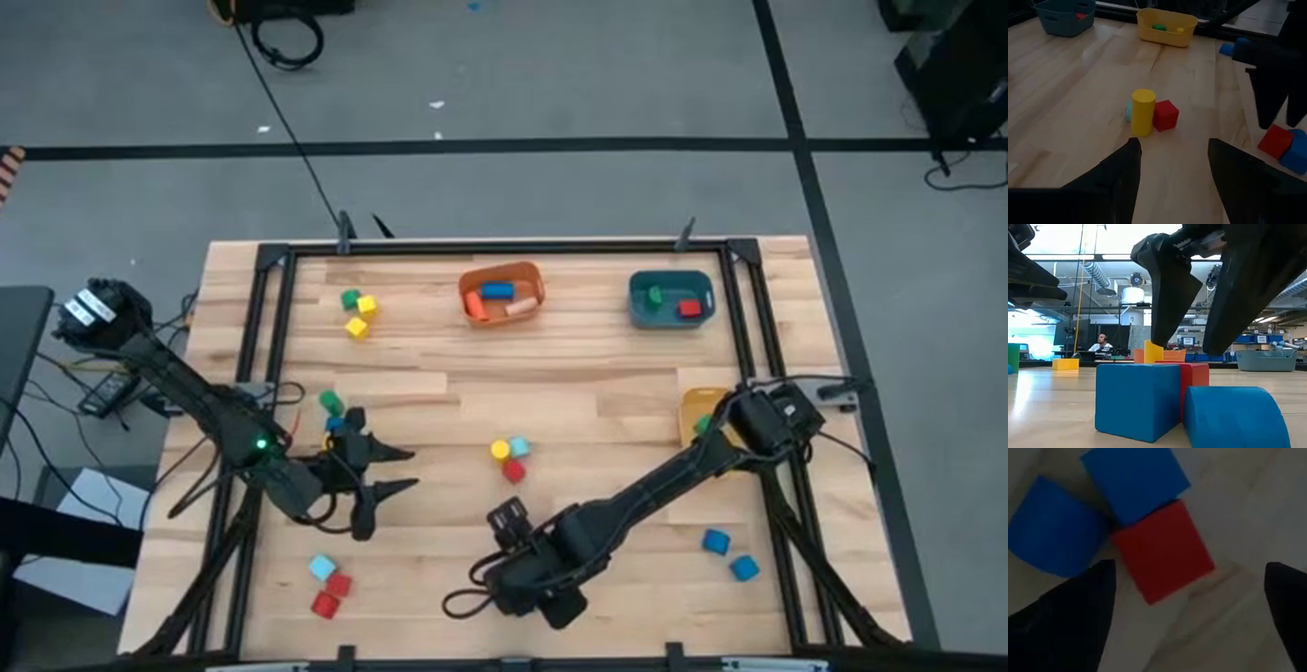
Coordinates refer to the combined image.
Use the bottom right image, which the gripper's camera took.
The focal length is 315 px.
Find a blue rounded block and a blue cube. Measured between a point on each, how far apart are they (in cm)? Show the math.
Blue rounded block: pixel (1053, 527), depth ≈ 12.3 cm
Blue cube: pixel (1135, 469), depth ≈ 11.9 cm
Gap across the image ≈ 3.9 cm
Depth gap = 12.3 - 11.9 = 0.4 cm
Distance = √(gap across the image² + depth gap²) = √(3.9² + 0.4²) = 3.9 cm
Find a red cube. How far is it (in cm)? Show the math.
Location: (1163, 548)
Edge pixels: (1127, 571), (1198, 535)
Apparent span = √((1198 - 1127)² + (571 - 535)²) = 80 px
Actual span ≈ 3.1 cm
Depth = focal length × actual span / apparent span = 315 × 3.1 / 80 = 12.2 cm
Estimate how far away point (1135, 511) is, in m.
0.121
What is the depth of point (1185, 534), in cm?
12.3
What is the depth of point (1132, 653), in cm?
15.2
